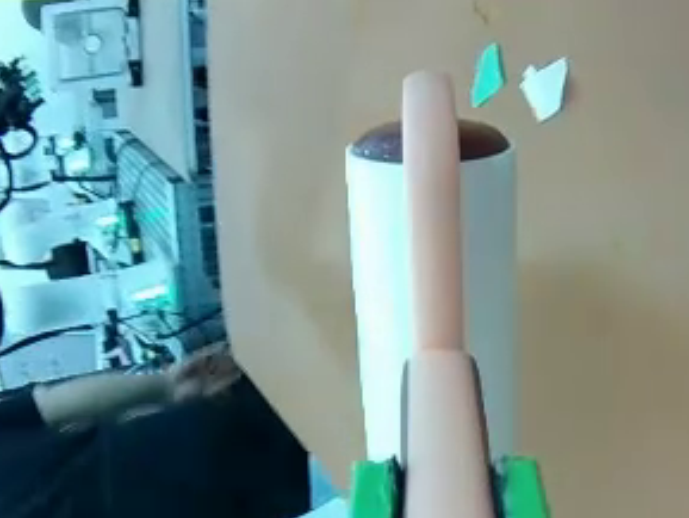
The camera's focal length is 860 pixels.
depth reading for the surface at column 125, row 13 ... 2.29 metres
the roller at pixel column 439, row 299 distance from viewpoint ... 0.18 metres
deeper object, the surface at column 549, row 457 vs the surface at column 113, row 313 ... The surface at column 113, row 313
shallower of the surface at column 263, row 187 and the surface at column 184, row 108 ... The surface at column 263, row 187
the surface at column 644, row 282 distance to camera ... 0.32 metres
the surface at column 34, row 304 depth ... 1.90 metres
